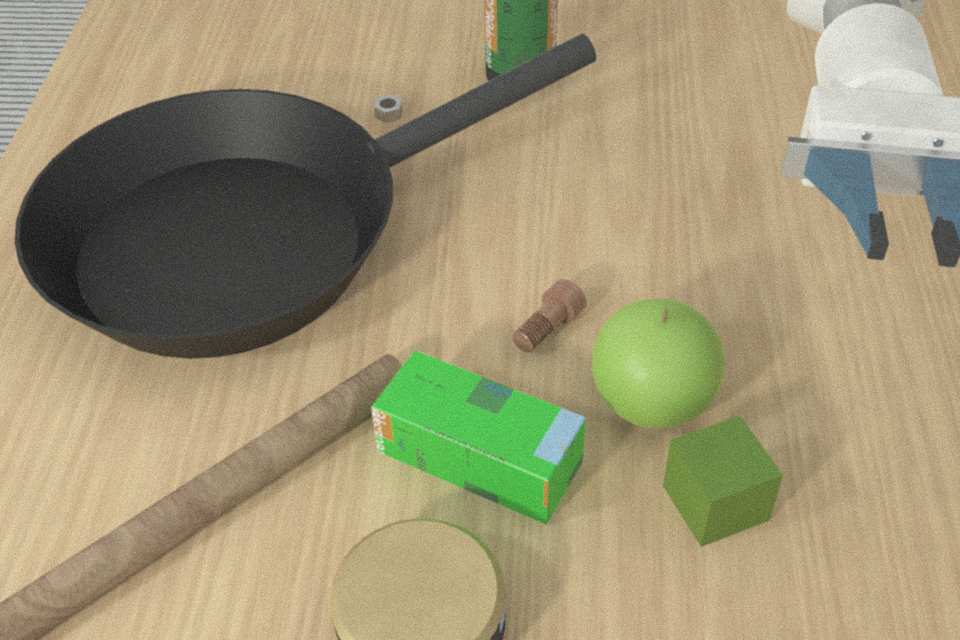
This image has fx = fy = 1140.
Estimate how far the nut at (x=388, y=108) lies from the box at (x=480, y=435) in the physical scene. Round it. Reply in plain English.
Close to 35 cm.

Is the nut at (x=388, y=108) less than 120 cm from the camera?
yes

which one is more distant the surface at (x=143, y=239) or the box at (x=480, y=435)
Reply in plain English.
I think the surface at (x=143, y=239).

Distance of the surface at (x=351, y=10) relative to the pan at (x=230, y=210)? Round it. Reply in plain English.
Roughly 26 cm.

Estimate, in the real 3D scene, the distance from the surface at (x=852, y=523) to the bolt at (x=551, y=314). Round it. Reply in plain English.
Roughly 21 cm in a straight line.

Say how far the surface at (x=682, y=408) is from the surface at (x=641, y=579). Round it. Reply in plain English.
It comes to 9 cm.

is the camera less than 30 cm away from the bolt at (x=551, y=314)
no

